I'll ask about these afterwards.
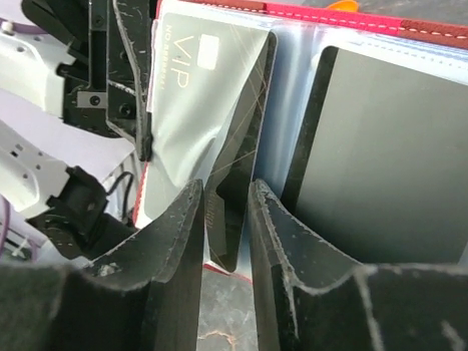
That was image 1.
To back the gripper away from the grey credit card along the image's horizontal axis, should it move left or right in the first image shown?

Left

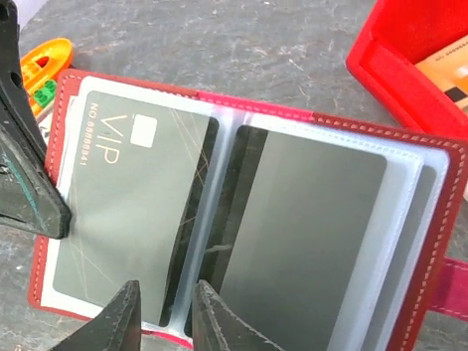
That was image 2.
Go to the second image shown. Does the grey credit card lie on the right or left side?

Left

